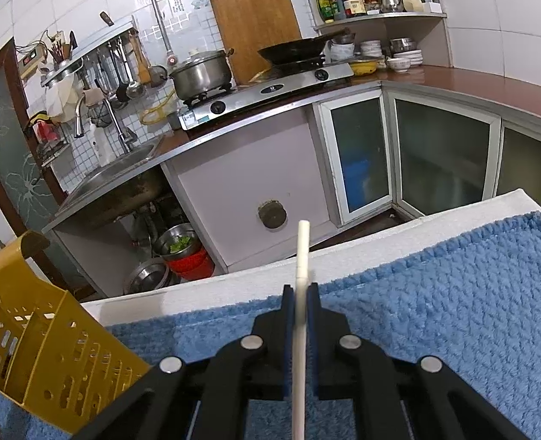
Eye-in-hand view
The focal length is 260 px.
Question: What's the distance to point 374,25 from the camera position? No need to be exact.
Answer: 122 cm

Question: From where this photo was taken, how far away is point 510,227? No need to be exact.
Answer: 19 cm

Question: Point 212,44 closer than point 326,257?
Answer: nope

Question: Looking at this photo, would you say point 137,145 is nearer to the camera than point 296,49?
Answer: nope

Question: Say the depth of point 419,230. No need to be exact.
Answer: 24 cm

